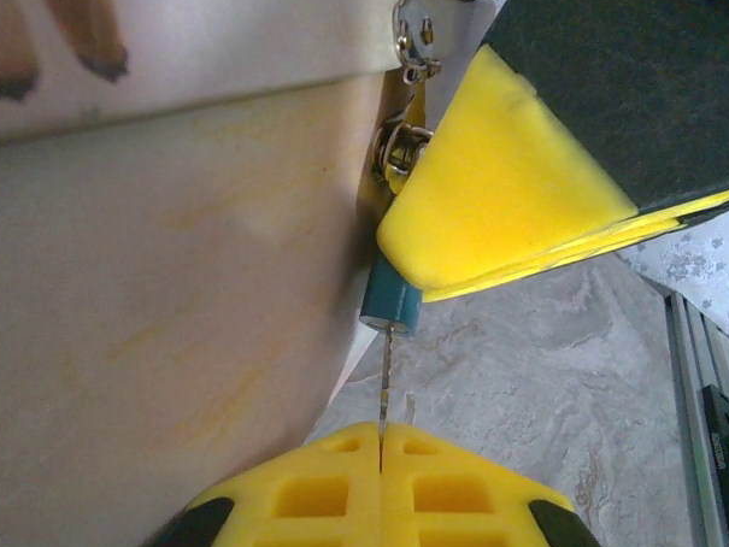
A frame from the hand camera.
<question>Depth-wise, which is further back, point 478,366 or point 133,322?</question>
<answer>Point 478,366 is farther.</answer>
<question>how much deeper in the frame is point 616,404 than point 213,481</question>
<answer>286 millimetres behind.</answer>
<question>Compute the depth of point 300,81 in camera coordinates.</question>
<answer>It's roughly 64 millimetres from the lens.</answer>
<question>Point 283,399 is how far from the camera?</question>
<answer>82 millimetres.</answer>
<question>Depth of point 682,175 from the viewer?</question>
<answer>Approximately 67 millimetres.</answer>
